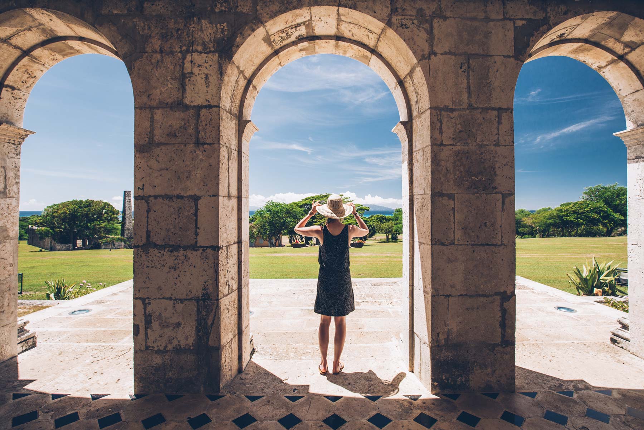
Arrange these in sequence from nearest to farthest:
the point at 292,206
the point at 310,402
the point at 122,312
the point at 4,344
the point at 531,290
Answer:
the point at 310,402 < the point at 4,344 < the point at 122,312 < the point at 531,290 < the point at 292,206

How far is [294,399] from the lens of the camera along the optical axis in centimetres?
262

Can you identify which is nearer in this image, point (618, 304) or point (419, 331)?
point (419, 331)

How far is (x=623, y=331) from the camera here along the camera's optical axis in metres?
3.54

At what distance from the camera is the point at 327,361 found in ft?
10.3

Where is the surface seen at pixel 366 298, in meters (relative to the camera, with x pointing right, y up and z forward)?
(0.95, -1.79, 5.63)

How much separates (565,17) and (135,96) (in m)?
4.61

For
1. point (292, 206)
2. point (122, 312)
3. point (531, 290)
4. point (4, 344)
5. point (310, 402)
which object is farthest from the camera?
point (292, 206)

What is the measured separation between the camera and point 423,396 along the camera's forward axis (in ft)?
8.78

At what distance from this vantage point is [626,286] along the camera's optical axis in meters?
6.84

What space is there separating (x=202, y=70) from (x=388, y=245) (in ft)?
88.3

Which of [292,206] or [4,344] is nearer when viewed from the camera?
[4,344]

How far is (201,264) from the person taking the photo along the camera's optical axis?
8.98ft

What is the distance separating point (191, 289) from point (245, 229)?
3.05 feet

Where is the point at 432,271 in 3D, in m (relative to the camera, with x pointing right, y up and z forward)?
(1.16, -0.59, 2.74)

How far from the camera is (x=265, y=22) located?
2.79 meters

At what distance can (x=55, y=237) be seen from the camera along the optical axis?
32.9m

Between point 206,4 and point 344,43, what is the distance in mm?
1597

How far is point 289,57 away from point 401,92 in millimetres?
1555

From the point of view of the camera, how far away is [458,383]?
8.95 feet

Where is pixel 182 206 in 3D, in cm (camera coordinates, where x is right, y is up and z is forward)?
(-146, 9, 276)

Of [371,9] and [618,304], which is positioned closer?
[371,9]

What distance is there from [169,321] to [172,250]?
0.74 m
